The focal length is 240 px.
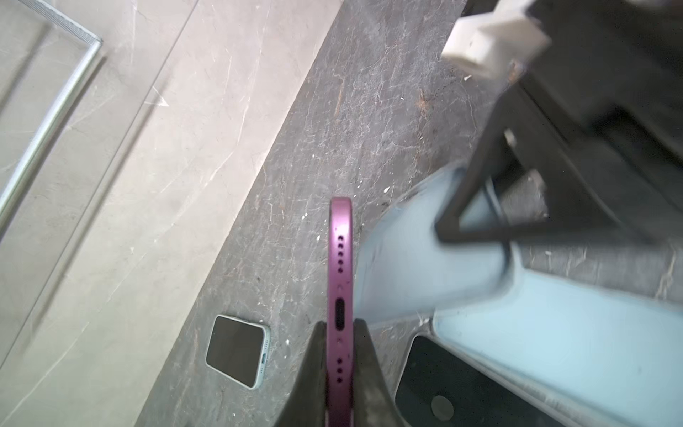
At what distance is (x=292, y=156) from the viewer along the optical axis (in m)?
0.48

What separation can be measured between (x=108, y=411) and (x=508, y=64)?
0.83m

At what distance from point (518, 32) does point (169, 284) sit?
25.40 inches

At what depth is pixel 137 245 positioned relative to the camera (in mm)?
455

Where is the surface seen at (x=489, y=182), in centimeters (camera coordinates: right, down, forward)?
(7.7, -1.0, 12.4)

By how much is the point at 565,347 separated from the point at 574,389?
23 millimetres

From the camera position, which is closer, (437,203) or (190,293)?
(437,203)

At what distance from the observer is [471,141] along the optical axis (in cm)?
26.5

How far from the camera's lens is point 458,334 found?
0.21m

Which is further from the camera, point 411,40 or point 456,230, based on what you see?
point 411,40

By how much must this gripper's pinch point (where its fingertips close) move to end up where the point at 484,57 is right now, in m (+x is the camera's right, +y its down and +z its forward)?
(0.080, -0.126, 0.038)

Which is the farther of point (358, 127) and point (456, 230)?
point (358, 127)

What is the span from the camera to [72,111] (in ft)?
1.18

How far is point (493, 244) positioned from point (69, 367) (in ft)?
2.31

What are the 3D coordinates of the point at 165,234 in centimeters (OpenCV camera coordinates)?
(-35.4, 5.9, 48.0)

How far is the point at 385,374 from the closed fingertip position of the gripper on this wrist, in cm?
18.6

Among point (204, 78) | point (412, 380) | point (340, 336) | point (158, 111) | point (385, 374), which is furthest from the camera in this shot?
point (204, 78)

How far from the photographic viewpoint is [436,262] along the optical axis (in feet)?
0.46

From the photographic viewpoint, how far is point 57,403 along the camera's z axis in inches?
17.27

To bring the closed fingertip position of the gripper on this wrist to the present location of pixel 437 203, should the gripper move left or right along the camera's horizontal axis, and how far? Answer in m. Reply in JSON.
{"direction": "right", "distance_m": 0.061}

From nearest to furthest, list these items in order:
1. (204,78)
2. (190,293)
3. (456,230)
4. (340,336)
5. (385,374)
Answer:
(340,336) < (456,230) < (385,374) < (204,78) < (190,293)

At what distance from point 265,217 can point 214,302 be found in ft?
0.62

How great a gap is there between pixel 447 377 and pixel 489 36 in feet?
0.76

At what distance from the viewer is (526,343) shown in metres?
0.18

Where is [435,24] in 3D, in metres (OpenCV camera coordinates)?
(0.141, -0.250, 0.359)

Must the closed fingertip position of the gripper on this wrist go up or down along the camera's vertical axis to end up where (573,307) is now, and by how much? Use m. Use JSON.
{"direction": "down", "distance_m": 0.020}

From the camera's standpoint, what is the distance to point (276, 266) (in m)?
0.40
